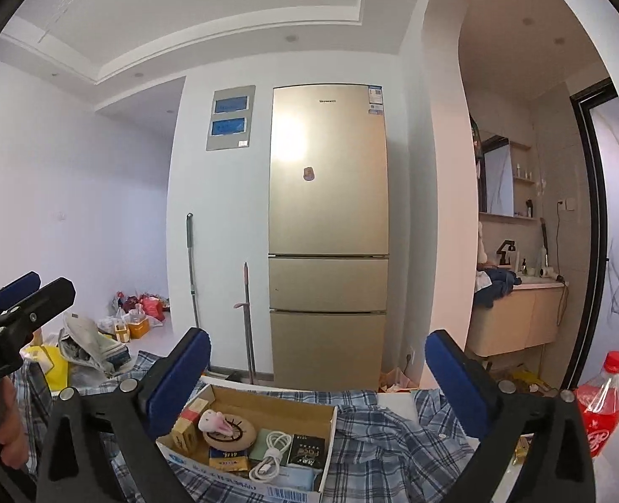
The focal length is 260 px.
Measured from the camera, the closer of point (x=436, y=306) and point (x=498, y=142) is point (x=436, y=306).
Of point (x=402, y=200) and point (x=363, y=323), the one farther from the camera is point (x=402, y=200).
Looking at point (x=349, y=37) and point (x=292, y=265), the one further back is point (x=349, y=37).
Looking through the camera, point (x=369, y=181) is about 107cm away.
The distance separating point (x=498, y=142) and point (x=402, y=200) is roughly 99cm.
